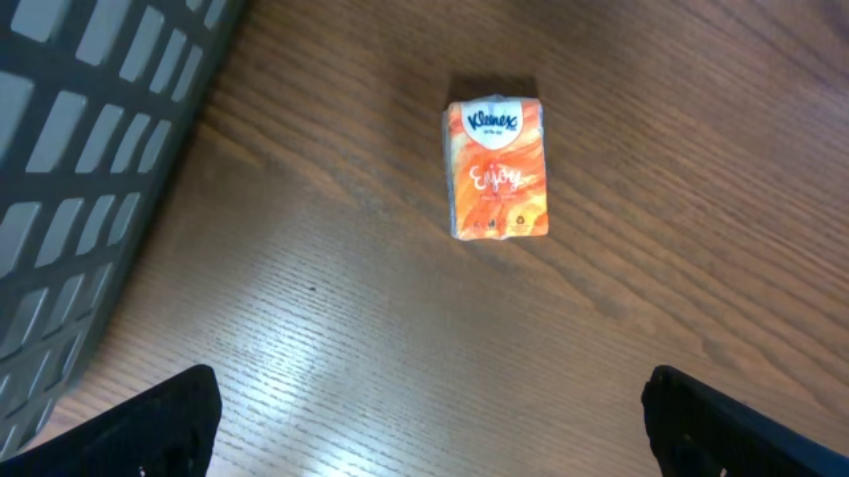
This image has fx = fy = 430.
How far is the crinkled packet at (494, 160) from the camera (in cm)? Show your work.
Physical size: about 7.6 cm
Endpoints: (491, 97), (499, 239)
Apparent size = sqrt((499 - 491)^2 + (239 - 97)^2) = 142 px
Depth = focal length * physical size / apparent size = 430 * 7.6 / 142 = 23.0 cm
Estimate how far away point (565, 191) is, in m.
0.27
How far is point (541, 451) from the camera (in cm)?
28.2
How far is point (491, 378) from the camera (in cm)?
27.4
